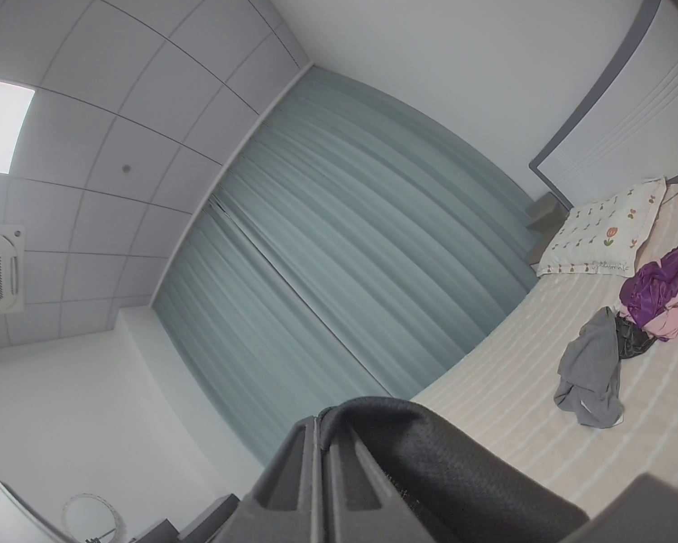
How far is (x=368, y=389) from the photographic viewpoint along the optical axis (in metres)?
1.61

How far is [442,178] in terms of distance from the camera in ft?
5.07

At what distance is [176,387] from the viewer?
1.90 m

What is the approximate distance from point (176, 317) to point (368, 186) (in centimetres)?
243.8

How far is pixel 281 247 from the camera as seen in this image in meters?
1.88

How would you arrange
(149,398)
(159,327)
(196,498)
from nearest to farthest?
(196,498) → (149,398) → (159,327)

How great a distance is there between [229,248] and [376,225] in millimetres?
1345

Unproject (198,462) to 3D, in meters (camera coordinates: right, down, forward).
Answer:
(-1.339, 1.829, 1.558)

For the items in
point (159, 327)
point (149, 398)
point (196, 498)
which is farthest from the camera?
point (159, 327)

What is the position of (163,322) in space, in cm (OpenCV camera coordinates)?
(-215.7, 57.8, 235.5)

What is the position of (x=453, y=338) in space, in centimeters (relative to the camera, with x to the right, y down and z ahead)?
(78.3, 43.2, 146.5)

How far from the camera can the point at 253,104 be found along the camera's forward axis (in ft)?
6.01

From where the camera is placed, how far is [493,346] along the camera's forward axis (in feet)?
3.24

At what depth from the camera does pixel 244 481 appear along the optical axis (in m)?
1.59

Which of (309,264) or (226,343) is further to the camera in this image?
(226,343)

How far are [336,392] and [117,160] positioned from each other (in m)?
2.48

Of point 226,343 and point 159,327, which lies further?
point 159,327

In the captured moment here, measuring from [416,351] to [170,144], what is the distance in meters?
2.47

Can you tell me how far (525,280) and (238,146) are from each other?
262.9 centimetres

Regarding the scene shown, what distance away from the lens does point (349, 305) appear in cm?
168.8

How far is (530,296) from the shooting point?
1.03m

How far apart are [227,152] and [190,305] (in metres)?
1.63

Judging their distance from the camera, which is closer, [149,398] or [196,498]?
[196,498]
